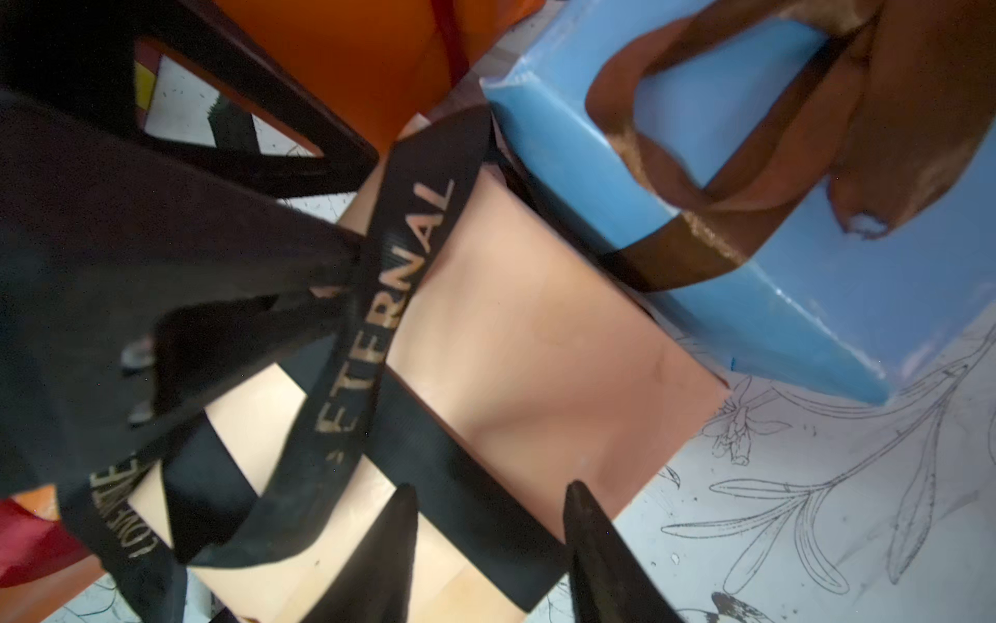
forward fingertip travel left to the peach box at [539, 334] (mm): 31
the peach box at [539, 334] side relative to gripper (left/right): right
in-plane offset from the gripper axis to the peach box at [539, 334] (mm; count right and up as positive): 15, 32
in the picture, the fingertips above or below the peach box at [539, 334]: below
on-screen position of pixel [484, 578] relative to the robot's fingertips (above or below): below
